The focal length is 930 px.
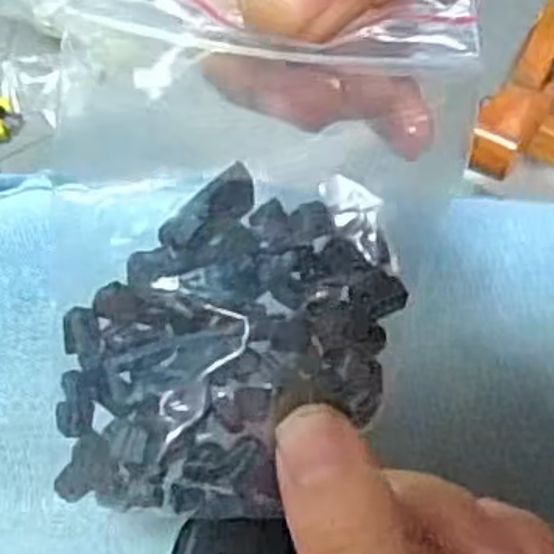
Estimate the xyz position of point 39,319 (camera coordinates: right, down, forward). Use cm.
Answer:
(-5.5, 1.0, 21.5)

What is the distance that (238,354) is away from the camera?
0.565ft

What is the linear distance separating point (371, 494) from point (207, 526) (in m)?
0.03

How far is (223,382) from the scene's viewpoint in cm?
17.0

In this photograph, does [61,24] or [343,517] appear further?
[61,24]

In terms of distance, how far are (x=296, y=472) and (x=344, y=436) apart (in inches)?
0.42

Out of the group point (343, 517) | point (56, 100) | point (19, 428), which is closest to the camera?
point (343, 517)

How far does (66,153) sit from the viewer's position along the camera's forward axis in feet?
2.69

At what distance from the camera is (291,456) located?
0.541ft

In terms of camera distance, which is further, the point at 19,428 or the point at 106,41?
the point at 106,41

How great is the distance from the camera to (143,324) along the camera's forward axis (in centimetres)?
17.1

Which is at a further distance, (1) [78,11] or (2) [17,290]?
(1) [78,11]

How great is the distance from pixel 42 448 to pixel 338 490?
0.271 feet

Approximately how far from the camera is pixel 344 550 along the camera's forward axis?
15.7cm

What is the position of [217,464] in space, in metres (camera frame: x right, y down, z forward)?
(-0.011, 0.034, 0.167)

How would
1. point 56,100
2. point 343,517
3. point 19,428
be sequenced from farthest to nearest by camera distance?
point 56,100 → point 19,428 → point 343,517

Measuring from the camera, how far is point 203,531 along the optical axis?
166 millimetres

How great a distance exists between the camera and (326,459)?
0.16 m

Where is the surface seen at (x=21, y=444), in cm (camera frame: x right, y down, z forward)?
(-5.9, 3.9, 21.2)

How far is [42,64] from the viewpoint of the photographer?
2.726 ft

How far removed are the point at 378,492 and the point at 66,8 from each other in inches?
29.64

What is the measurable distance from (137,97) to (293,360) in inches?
27.72
